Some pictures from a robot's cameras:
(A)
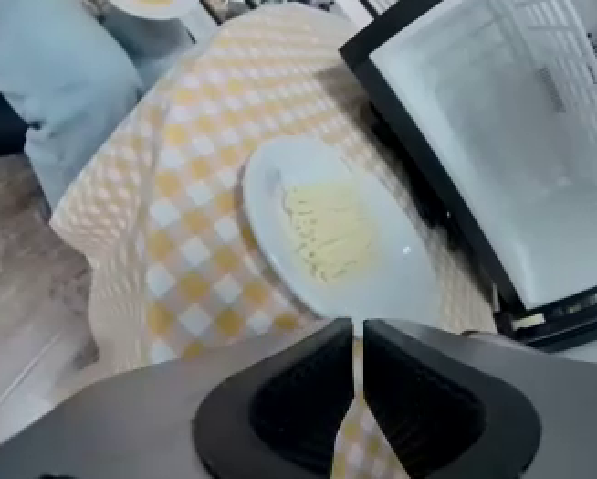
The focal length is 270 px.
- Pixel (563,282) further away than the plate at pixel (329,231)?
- Yes.
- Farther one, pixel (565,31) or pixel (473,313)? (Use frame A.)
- Pixel (473,313).
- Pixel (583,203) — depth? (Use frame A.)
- 289 mm.
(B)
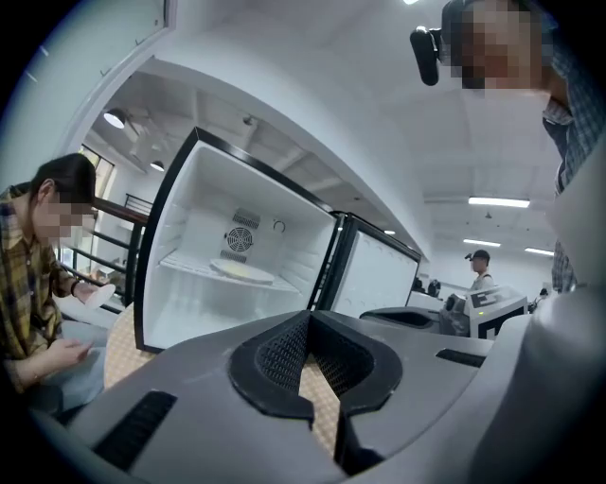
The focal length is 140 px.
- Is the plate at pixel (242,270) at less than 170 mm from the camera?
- No.
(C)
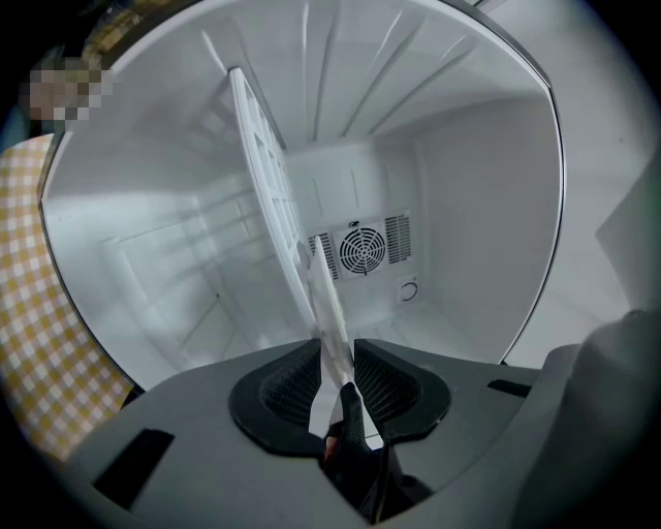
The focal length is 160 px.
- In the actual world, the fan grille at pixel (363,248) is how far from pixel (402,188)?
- 122 mm.
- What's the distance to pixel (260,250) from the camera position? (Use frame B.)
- 497 mm.
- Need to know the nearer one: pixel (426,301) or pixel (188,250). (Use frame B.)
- Pixel (188,250).
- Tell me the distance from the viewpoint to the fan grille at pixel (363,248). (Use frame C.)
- 257 mm.
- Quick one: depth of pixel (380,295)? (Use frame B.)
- 429 mm.
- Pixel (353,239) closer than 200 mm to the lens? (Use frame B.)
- No.
